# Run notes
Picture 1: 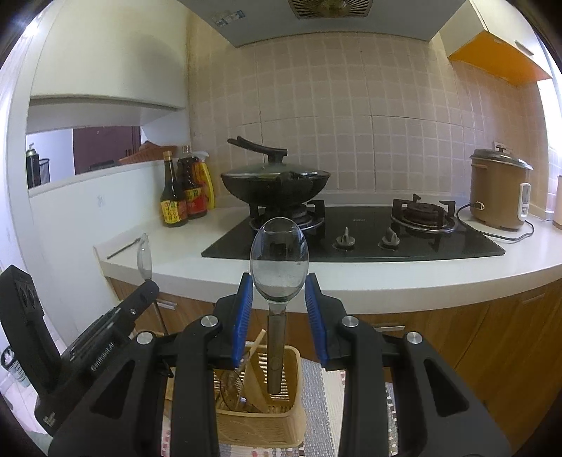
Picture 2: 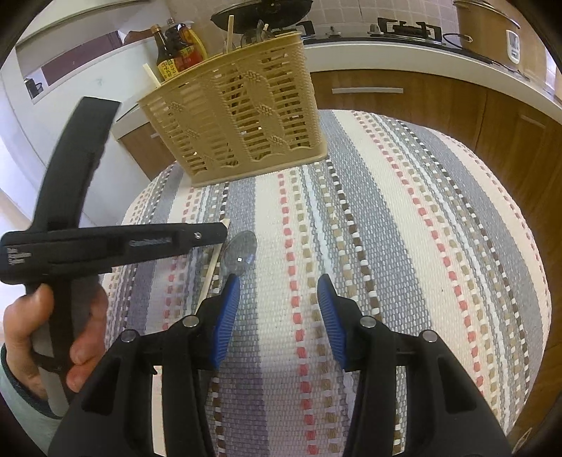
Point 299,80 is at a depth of 16.5 cm.
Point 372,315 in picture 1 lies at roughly 32.4 cm from the camera.
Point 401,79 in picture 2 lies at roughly 28.8 cm from the camera.
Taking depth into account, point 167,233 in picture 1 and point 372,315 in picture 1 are 64.7 cm apart.
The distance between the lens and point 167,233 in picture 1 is 66.1 cm.
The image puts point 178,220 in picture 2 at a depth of 25.1 cm.
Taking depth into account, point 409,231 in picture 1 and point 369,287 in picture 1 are 27.7 cm apart.
